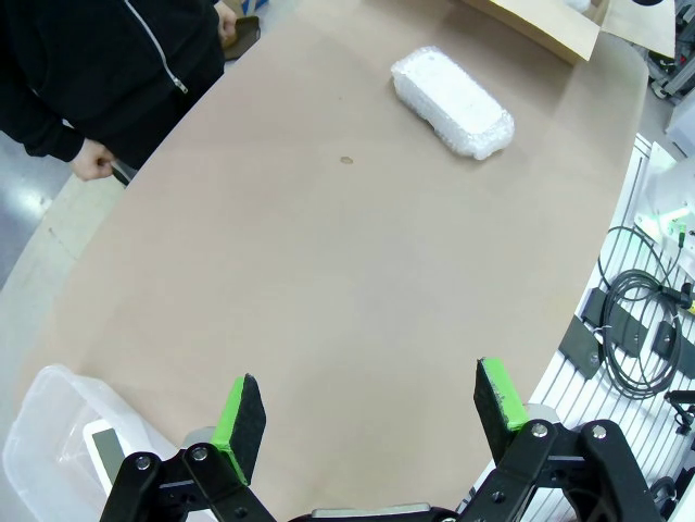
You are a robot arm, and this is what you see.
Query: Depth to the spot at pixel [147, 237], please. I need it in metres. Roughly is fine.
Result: 0.47 metres.
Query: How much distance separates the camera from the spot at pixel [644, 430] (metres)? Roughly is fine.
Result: 0.54 metres.
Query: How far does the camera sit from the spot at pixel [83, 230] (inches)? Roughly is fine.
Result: 56 inches.
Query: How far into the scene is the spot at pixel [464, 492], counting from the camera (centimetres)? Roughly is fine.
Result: 41 centimetres.
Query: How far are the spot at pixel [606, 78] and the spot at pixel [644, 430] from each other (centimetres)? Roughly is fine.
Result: 65 centimetres.
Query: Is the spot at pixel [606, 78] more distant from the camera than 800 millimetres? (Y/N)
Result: N.
